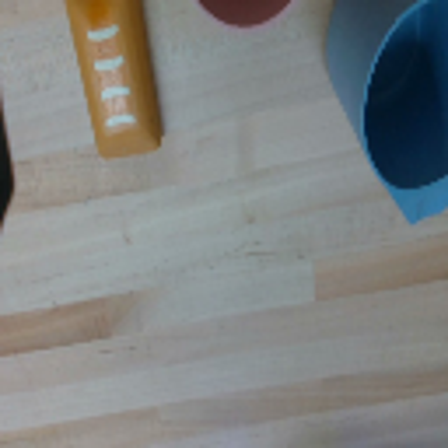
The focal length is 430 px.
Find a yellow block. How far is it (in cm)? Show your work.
Position in the image: (113, 78)
Opposite edges: (84, 81), (153, 67)
Apparent size = √((153 − 84)² + (81 − 67)²) = 70 px
Real size ≈ 4.7 cm
Distance from the camera = focal length × real size ÷ apparent size = 430 × 4.7 ÷ 70 = 28.9 cm
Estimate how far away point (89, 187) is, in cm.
34.8
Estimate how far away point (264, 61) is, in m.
0.318
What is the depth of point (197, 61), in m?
0.317
